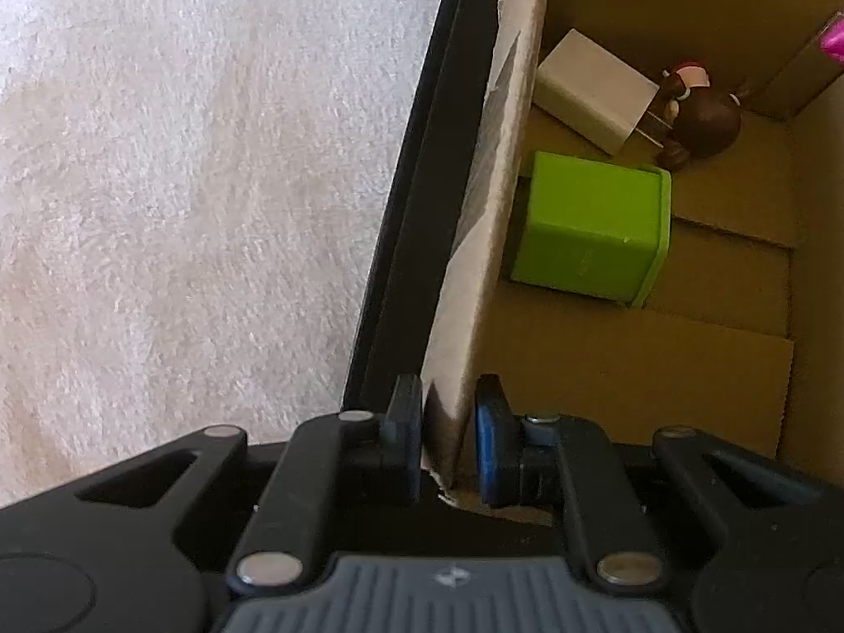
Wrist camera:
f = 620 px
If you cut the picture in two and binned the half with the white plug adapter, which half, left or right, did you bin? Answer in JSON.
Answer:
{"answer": "right"}
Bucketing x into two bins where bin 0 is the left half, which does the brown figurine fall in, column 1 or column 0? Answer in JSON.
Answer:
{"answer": "column 1"}
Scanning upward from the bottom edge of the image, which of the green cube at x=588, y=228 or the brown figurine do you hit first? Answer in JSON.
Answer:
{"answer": "the green cube"}
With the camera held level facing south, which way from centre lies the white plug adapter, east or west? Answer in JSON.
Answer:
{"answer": "west"}
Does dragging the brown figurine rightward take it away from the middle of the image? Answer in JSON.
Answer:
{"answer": "yes"}
